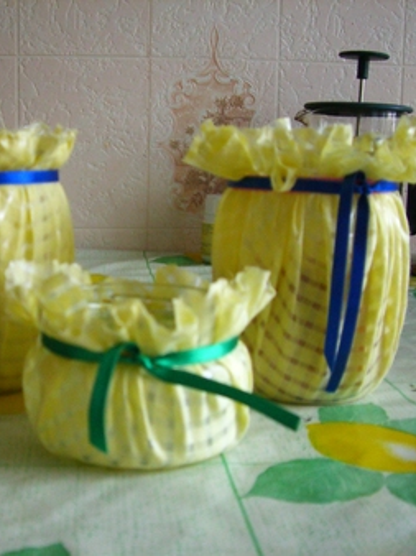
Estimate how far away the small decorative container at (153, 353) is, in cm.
37.6
